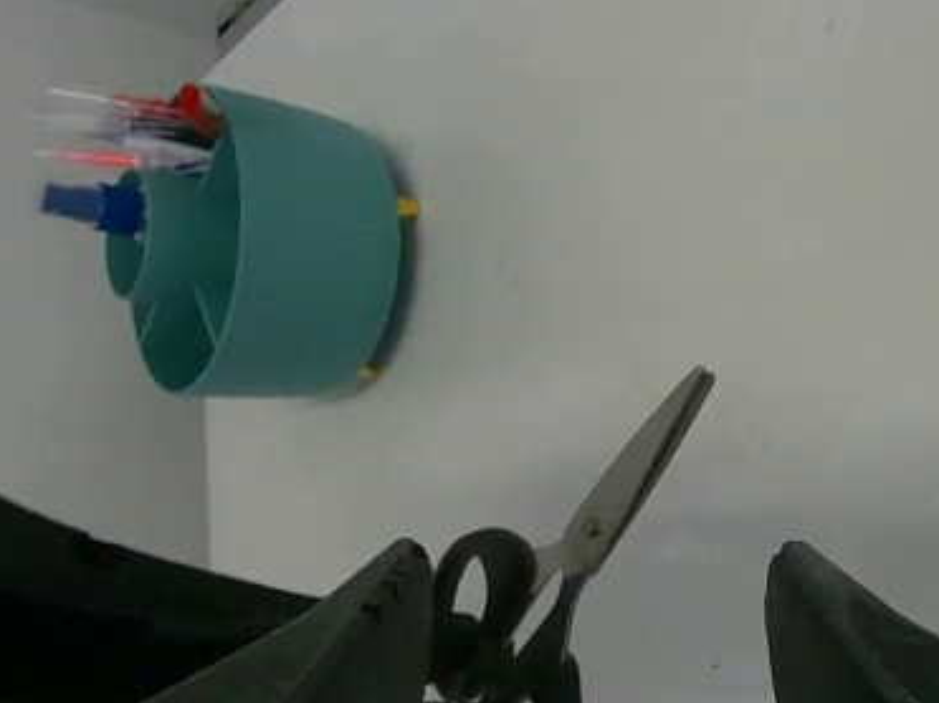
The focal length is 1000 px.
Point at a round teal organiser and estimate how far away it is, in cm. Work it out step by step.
Pixel: (259, 276)
Edges: (220, 395), (292, 108)
Apparent span = √((292 - 220)² + (395 - 108)²) = 296 px
Actual span ≈ 13.8 cm
Distance from the camera = focal length × actual span / apparent span = 1000 × 13.8 / 296 = 46.6 cm
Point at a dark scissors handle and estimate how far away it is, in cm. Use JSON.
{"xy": [474, 666], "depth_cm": 20.1}
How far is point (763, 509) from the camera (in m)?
0.333
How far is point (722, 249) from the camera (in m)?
0.348
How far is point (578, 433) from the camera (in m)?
0.402
